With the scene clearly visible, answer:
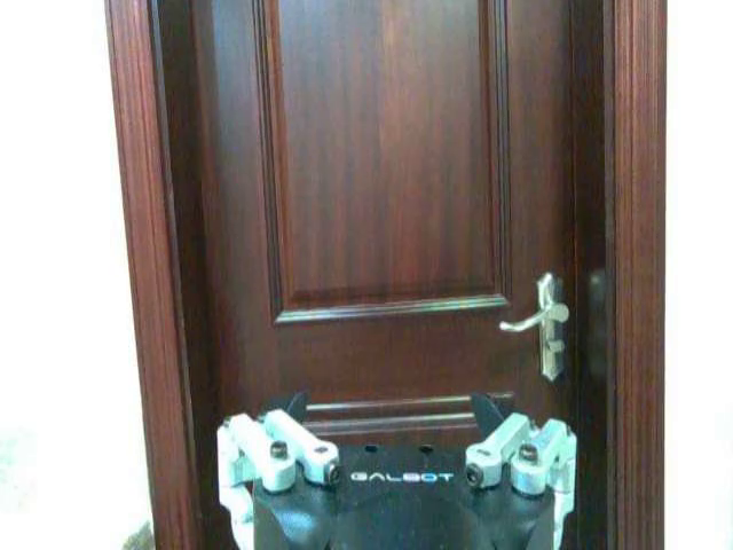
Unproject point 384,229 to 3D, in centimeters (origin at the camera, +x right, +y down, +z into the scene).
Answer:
(2.0, -6.6, 68.4)

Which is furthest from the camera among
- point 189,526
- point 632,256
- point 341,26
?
point 341,26

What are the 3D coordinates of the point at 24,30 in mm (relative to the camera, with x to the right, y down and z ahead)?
(-563, -298, 600)

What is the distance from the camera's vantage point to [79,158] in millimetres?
608

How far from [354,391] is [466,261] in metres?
0.27

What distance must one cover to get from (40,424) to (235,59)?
1.882ft

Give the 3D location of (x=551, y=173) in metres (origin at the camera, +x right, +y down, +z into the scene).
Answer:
(0.316, -0.139, 0.663)

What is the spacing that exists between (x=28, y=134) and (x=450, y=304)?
74.2cm

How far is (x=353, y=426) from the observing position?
0.70m

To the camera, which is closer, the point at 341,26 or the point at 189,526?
the point at 189,526

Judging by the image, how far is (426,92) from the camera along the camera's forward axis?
2.190 ft

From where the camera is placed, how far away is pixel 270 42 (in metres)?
0.67

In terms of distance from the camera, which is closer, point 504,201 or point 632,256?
point 632,256

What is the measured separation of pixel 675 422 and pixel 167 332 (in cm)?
80.8

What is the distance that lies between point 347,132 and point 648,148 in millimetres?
472

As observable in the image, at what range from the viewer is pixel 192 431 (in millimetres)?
614

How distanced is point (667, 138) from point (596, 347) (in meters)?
0.26

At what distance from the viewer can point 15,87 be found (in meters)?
0.60

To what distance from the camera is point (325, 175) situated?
68.3 cm

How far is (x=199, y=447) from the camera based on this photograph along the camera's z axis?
632 millimetres

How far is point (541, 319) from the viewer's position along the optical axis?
2.073 feet

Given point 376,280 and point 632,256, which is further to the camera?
point 376,280

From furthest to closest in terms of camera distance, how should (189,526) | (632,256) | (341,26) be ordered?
(341,26), (189,526), (632,256)
